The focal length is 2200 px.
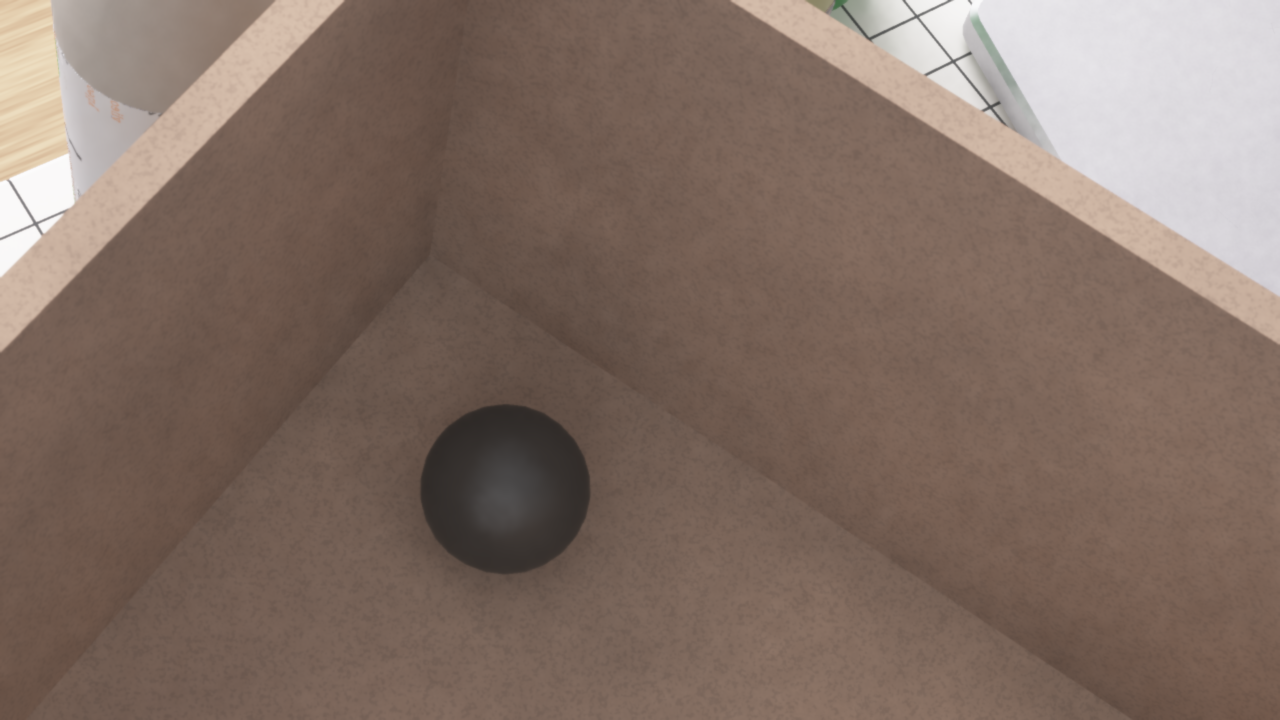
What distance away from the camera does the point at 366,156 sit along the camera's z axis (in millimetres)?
510

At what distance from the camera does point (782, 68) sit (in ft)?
1.52

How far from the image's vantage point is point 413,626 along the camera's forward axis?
557 mm

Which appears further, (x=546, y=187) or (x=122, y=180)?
(x=546, y=187)

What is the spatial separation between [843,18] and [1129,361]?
237mm

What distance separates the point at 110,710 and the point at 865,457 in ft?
0.64

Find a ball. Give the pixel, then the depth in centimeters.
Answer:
(505,489), 53.5 centimeters

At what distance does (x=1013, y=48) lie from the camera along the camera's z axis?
66.6 cm

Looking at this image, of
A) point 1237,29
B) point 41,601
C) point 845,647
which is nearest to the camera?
point 41,601

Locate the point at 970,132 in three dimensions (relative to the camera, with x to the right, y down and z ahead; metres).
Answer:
(0.067, -0.046, 0.449)

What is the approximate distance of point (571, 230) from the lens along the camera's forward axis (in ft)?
1.83

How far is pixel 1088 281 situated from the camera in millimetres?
456

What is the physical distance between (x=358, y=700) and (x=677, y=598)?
0.09 metres

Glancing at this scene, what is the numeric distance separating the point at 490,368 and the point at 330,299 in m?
0.06

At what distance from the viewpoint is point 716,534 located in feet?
1.91

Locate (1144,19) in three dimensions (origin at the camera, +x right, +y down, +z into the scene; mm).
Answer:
(155, -105, 680)

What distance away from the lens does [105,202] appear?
40.9cm

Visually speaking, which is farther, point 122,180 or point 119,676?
point 119,676
